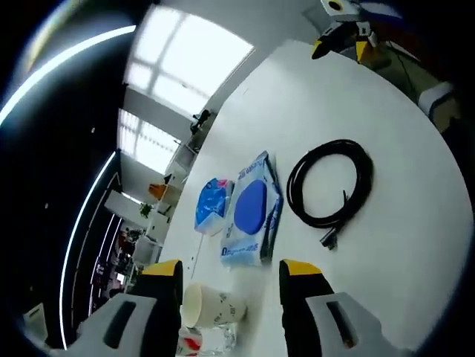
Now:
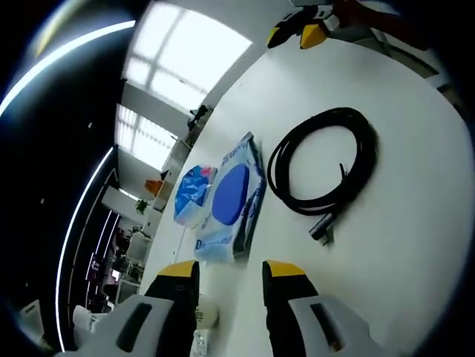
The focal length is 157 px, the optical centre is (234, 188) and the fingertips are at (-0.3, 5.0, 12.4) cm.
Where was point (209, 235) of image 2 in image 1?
[233, 243]
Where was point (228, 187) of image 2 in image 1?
[248, 201]
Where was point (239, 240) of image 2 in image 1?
[264, 248]
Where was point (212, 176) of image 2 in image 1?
[229, 189]
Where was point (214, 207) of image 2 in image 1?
[236, 218]
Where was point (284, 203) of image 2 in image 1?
[300, 218]
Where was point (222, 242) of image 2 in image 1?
[248, 249]
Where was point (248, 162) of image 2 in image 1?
[265, 179]
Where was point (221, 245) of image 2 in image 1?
[248, 251]
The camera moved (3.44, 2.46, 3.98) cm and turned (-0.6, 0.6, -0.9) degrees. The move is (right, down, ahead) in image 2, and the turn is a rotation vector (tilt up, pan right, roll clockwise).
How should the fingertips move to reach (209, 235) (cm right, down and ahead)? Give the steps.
Same point in image 1: (233, 243)
Lens distortion: small
Corrected for the turn = (233, 243) rotated by (0.6, -0.6, 0.9) degrees = (231, 241)
Shift in x = 231 - 209 = 22 px
Pixels from centre = 231 - 234 = -3 px
Depth = (focal length * move right - pixels from centre * move ahead) / shift = (157 * 3.44 - (-3) * 3.98) / 22 = (540.08 - (-11.94)) / 22 = 552.02 / 22 = 25.1 cm
Right of the camera ≈ -4.1 cm
Down from the camera ≈ 7.8 cm
Offset = (right, down, depth) - fingertips = (-4.1, 7.8, 25.1) - (-0.3, 5.0, 12.4) = (-3.8, 2.8, 12.7) cm
Between the fingers? no
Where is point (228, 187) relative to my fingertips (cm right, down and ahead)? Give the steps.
Same point in image 1: (248, 201)
Lens distortion: small
Corrected for the turn = (248, 201) rotated by (0.6, -0.6, 0.9) degrees = (246, 200)
Shift in x = 246 - 228 = 18 px
Pixels from centre = 246 - 234 = 12 px
Depth = (focal length * move right - pixels from centre * move ahead) / shift = (157 * 3.44 - 12 * 3.98) / 18 = (540.08 - 47.76) / 18 = 492.32 / 18 = 27.4 cm
Right of the camera = (x - centre x) * depth / focal length = (228 - 234) * 27.4 / 157 = -1.0 cm
Down from the camera = (y - centre y) * depth / focal length = (187 - 188) * 27.4 / 157 = -0.2 cm
Offset = (right, down, depth) - fingertips = (-1.0, -0.2, 27.4) - (-0.3, 5.0, 12.4) = (-0.7, -5.2, 15.0) cm
Between the fingers? no
